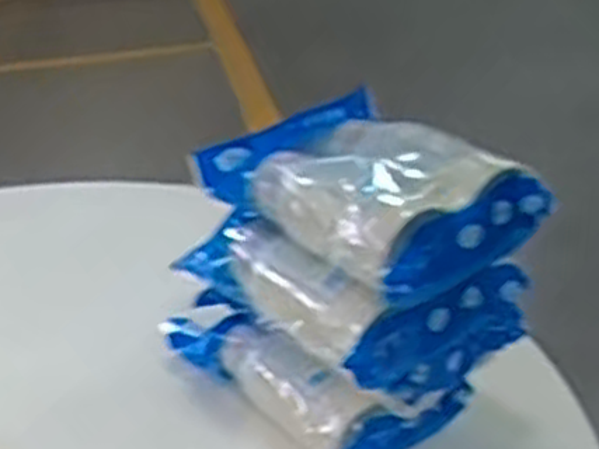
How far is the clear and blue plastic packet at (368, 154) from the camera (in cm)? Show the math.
Edge pixels: (193, 166), (553, 202)
Real span: about 28.4 cm
Apparent span = sqrt((553 - 193)^2 + (202 - 166)^2) = 362 px
Focal length: about 1020 px
Depth = focal length * real span / apparent span = 1020 * 28.4 / 362 = 80.0 cm
